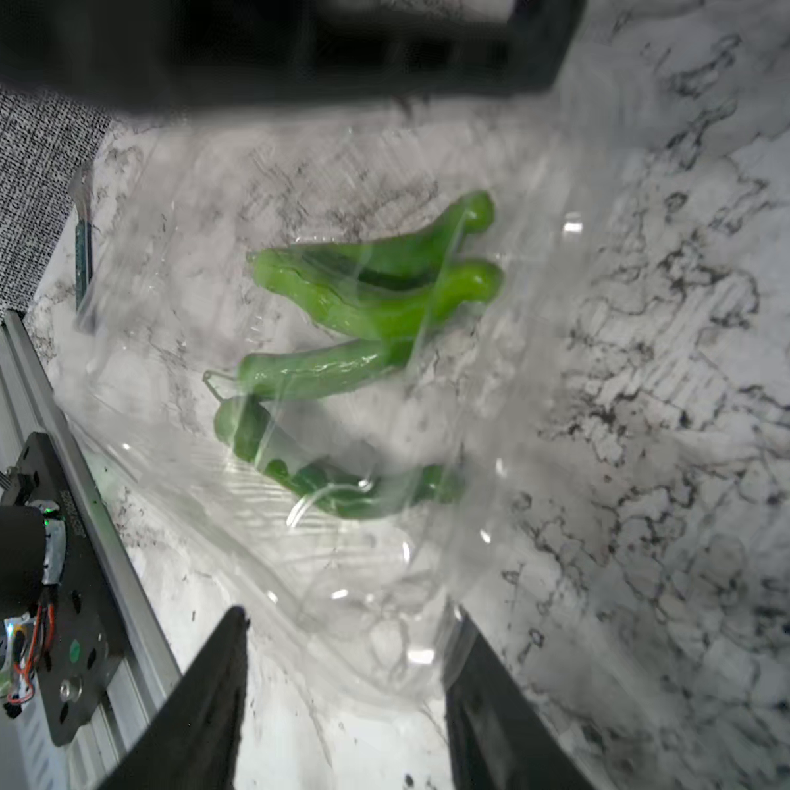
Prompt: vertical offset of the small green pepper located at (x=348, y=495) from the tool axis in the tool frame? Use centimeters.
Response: The gripper should go 2.3 cm down.

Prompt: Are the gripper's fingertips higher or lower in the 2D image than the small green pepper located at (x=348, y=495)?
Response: The gripper's fingertips are lower in the 2D image.

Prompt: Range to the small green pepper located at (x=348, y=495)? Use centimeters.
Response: The depth is 16.8 cm.

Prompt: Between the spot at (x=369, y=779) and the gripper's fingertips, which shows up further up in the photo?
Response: The gripper's fingertips are further up in the photo.

